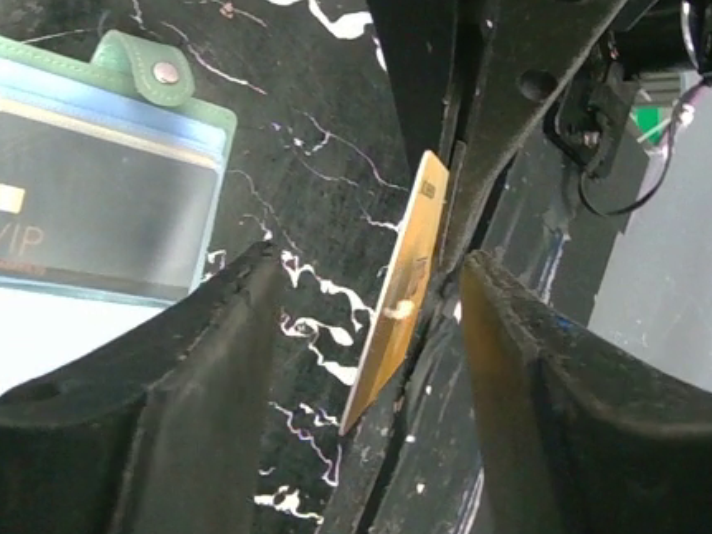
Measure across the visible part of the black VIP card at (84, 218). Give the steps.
Actual span ≈ 5.3 cm
Endpoints: (70, 285), (101, 140)
Span in the image = √((101 - 70)² + (285 - 140)²) = 148 px
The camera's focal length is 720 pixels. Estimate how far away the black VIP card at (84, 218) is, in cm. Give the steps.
Depth = focal length × actual span / span in the image = 720 × 5.3 / 148 = 25.8 cm
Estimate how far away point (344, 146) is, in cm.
34.5
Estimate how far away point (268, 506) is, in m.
0.322
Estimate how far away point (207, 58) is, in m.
0.298
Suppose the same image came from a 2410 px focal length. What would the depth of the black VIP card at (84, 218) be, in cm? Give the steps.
Depth = focal length × actual span / span in the image = 2410 × 5.3 / 148 = 86.3 cm
